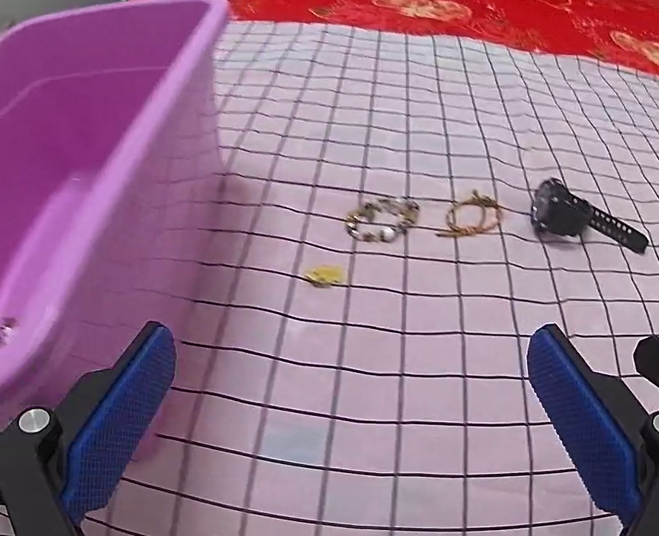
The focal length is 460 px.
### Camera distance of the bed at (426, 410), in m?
around 0.316 m

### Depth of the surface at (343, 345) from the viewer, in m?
around 0.349 m

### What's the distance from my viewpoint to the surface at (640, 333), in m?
around 0.343 m

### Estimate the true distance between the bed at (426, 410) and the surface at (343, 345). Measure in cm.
around 8.1 cm

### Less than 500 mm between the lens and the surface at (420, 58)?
no

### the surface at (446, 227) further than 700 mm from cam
no

